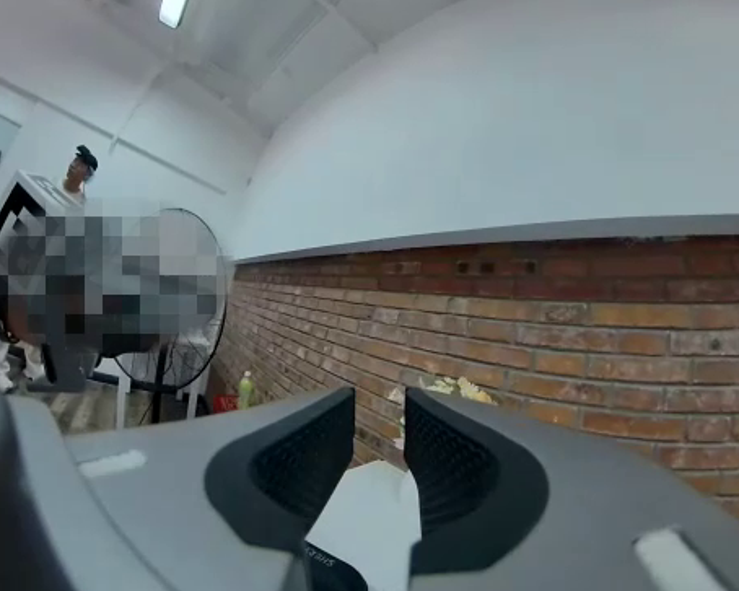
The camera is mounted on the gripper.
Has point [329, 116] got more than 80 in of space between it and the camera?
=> no
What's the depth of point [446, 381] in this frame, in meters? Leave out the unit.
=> 0.565
